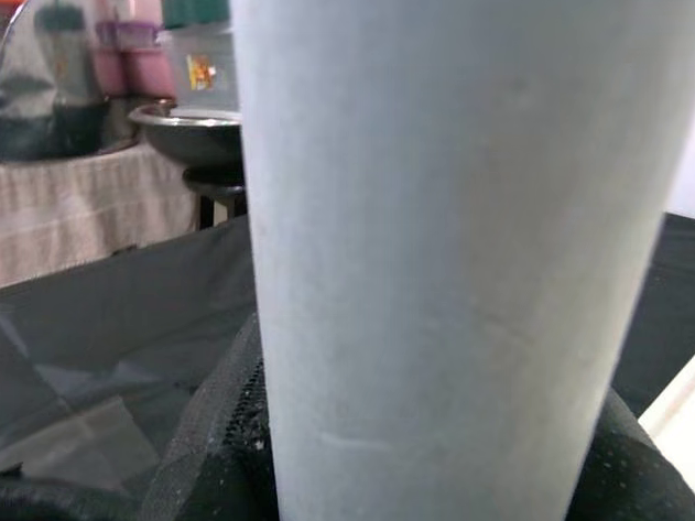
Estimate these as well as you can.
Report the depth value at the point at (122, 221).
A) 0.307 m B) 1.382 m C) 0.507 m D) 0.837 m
D)
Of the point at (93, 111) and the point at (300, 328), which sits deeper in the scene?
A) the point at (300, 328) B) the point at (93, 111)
B)
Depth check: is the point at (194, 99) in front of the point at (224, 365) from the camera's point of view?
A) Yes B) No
B)
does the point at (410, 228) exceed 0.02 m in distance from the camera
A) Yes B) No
A)
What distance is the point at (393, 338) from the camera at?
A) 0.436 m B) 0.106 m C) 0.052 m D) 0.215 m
C)
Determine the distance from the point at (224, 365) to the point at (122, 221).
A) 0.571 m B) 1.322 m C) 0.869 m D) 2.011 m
C)
